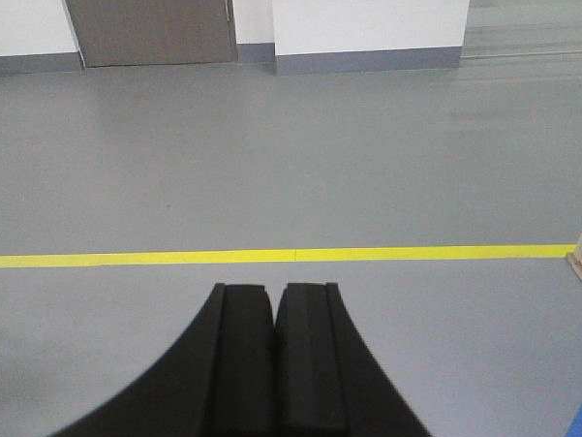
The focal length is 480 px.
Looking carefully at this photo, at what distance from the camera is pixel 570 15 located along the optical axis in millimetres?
2523

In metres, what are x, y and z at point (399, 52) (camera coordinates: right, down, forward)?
(0.565, -0.865, 2.481)

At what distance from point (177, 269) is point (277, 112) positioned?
1071 mm

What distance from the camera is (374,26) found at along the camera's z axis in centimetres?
240.6

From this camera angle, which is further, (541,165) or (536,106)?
(536,106)

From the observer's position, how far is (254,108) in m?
2.28

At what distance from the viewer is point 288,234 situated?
152.1cm

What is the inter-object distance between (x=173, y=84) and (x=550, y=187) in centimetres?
188.6

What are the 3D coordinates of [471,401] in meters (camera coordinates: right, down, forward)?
(0.379, 0.385, 1.050)

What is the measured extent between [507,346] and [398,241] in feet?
1.39

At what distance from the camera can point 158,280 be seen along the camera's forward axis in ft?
4.54

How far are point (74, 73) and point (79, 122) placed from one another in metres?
0.75

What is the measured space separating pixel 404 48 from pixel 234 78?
0.91m

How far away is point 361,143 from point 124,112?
3.921ft

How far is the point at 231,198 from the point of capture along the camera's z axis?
1.70m

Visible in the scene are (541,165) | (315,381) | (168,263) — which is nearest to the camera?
(315,381)

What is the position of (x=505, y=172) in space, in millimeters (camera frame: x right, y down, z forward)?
(756, -163, 1721)

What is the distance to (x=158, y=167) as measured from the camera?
6.231ft

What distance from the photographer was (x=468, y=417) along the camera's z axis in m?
1.02

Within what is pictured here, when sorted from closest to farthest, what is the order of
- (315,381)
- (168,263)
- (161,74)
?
(315,381)
(168,263)
(161,74)

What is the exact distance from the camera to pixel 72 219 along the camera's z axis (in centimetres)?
165.2

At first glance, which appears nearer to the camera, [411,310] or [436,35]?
[411,310]
